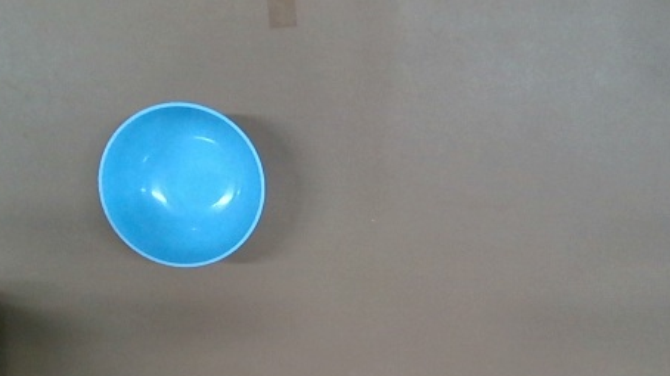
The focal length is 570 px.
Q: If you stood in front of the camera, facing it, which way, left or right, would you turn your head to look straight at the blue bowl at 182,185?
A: Right.
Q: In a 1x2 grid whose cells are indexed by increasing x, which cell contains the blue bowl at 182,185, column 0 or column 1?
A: Column 0.
